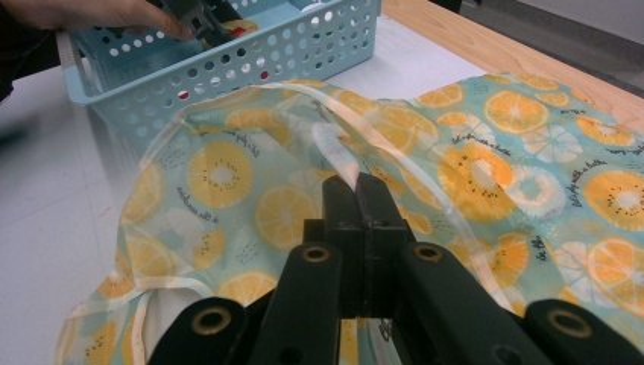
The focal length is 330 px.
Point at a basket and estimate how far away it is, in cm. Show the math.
Position in the image: (265, 57)
Opposite edges: (71, 98), (374, 40)
Size in the image = sqrt((374 - 71)**2 + (98 - 40)**2) = 309 px
Real size ~ 28.5 cm
Depth = focal length * real size / size in the image = 330 * 28.5 / 309 = 30.4 cm
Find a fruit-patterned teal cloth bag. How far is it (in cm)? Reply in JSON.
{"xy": [508, 166], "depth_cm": 26.1}
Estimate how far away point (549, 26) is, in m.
1.432
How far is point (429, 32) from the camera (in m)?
0.431
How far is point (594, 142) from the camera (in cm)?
26.2
